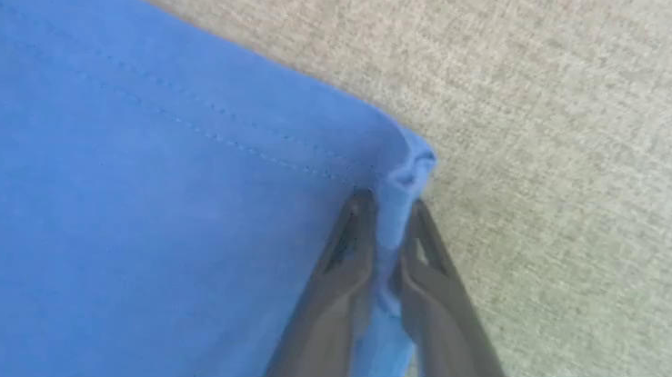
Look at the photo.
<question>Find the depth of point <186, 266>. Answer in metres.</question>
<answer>Depth: 0.105 metres.</answer>
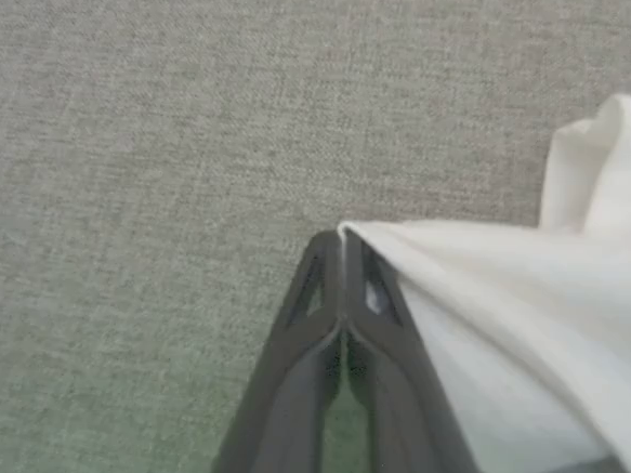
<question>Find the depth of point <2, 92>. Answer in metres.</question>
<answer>Depth: 0.127 metres.</answer>
